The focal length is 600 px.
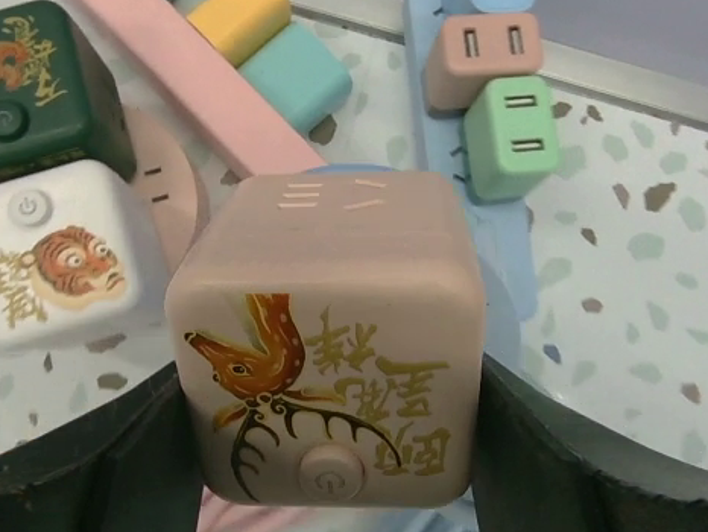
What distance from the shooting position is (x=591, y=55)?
32.3 centimetres

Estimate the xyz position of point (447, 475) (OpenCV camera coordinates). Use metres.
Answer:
(0.018, 0.040, 0.114)

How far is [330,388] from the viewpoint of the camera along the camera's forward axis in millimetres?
104

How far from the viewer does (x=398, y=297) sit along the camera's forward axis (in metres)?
0.096

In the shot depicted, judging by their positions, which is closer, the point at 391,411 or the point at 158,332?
the point at 391,411

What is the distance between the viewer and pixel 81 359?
0.280 meters

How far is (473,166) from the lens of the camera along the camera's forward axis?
26.0 centimetres

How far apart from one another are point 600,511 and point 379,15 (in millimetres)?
301

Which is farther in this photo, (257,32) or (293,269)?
(257,32)

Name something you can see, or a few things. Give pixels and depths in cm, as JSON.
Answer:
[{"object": "pink power strip", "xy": [155, 29], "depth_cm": 25.8}, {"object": "dark green cube plug", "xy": [5, 84], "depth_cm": 20.7}, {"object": "tan cube plug", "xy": [325, 326], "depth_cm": 9.9}, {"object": "blue power strip", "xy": [497, 257], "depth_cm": 27.4}, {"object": "white cube plug", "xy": [43, 257], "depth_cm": 19.9}]

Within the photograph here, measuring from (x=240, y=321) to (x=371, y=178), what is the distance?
50 millimetres

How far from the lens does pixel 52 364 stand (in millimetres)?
279

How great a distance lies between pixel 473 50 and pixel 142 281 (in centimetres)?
15.5

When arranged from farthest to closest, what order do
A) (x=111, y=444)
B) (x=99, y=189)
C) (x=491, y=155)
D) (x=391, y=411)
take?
(x=491, y=155) → (x=99, y=189) → (x=391, y=411) → (x=111, y=444)

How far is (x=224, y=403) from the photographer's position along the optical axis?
0.107 meters

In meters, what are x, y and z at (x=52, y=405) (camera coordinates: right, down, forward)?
(-0.143, 0.066, 0.276)

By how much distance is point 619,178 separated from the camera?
0.314 meters

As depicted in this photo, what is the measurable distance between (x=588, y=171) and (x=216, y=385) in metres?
0.264
